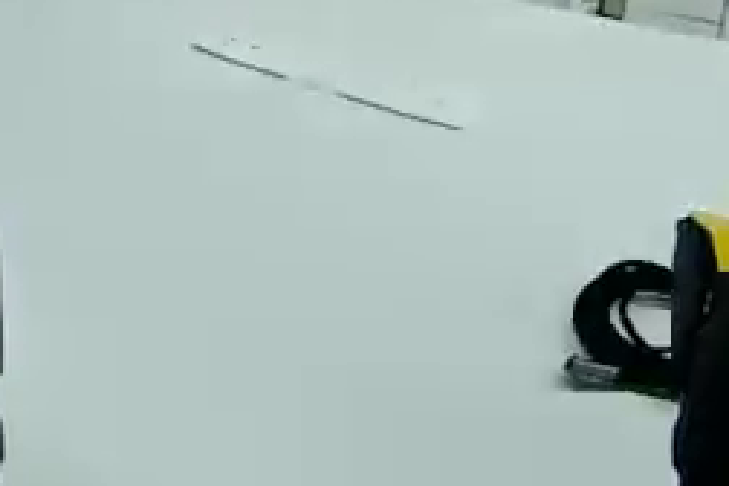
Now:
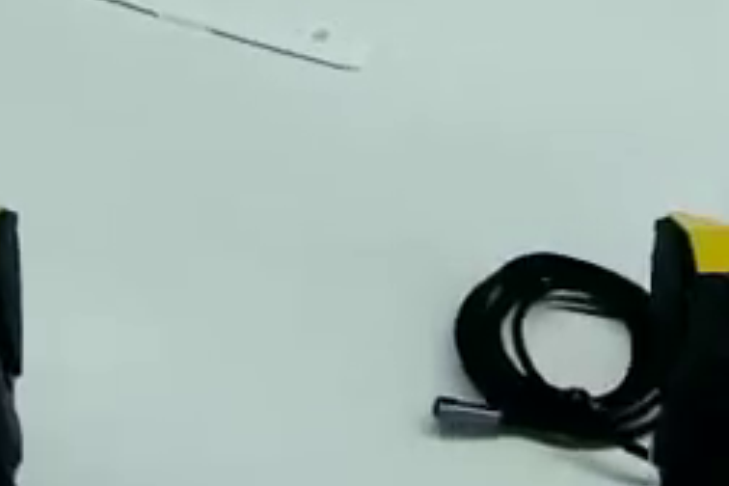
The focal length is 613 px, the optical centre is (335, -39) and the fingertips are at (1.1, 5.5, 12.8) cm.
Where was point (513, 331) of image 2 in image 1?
[620, 313]
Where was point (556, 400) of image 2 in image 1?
[661, 362]
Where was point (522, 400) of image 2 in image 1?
[632, 362]
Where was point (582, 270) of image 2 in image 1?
[665, 277]
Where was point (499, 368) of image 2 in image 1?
[611, 340]
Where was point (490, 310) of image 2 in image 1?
[601, 300]
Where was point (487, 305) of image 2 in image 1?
[598, 296]
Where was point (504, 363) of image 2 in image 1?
[615, 336]
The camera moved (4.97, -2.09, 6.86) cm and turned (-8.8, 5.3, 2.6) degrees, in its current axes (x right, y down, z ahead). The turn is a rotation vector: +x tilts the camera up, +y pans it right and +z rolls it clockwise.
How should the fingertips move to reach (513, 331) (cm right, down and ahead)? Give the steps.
Same point in image 1: (620, 313)
Lens distortion: too large to triangulate
Depth ≈ 20.2 cm
Right of the camera ≈ 7.0 cm
Down from the camera ≈ 14.6 cm
Offset = (right, down, depth) - fingertips = (7.0, 14.6, 20.2) - (1.1, 5.5, 12.8) = (5.9, 9.1, 7.4) cm
Would closing now pinch that exact spot? no
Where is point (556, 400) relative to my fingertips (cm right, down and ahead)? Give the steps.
Same point in image 1: (661, 362)
Lens distortion: large, but it mostly cancels out here
Without the rotation = (661, 362) rotated by (8.8, -5.3, -2.6) degrees = (583, 214)
Disparity in y = 214 - 400 = -186 px
Pixels from centre = 214 - (-39) = 253 px
Depth = (focal length * move down - pixels from centre * move ahead) / disparity = (613 * (-2.09) - 253 * 6.86) / (-186) = (-1281.17 - 1735.58) / (-186) = -3016.75 / (-186) = 16.2 cm
Right of the camera ≈ 7.7 cm
Down from the camera ≈ 15.3 cm
Offset = (right, down, depth) - fingertips = (7.7, 15.3, 16.2) - (1.1, 5.5, 12.8) = (6.6, 9.8, 3.4) cm
Would closing now pinch that exact spot? no
